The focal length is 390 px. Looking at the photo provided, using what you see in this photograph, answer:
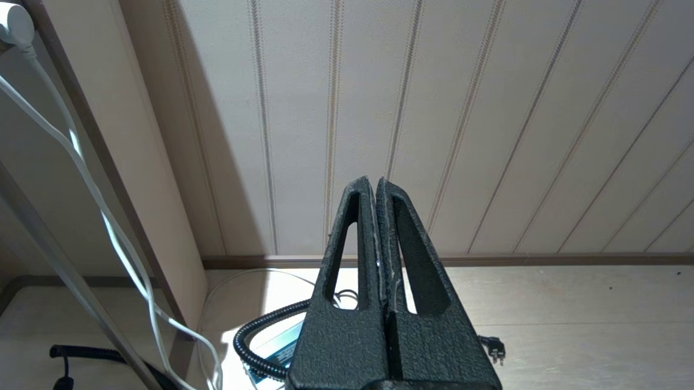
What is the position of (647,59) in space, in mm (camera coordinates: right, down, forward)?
(446, -201, 590)

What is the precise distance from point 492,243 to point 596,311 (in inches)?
11.14

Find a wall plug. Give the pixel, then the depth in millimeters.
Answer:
[7, 21], 333 millimeters

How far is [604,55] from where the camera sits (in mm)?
587

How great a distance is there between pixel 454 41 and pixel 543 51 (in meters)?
0.13

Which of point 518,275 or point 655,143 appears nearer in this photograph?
point 655,143

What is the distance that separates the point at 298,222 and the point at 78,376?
1.801ft

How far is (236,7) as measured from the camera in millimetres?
559

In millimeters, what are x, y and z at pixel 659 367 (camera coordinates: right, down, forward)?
(648, 359, 809)

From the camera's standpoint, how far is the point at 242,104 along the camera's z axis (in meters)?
0.67

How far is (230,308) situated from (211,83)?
506 mm

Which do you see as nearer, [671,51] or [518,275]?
[671,51]

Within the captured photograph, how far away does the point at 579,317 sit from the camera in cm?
87.5

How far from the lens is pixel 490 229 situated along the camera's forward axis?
2.835 feet

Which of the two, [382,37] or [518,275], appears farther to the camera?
[518,275]

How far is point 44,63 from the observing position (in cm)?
38.7

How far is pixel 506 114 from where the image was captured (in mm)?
663

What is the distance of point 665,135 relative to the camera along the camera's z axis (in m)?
0.68
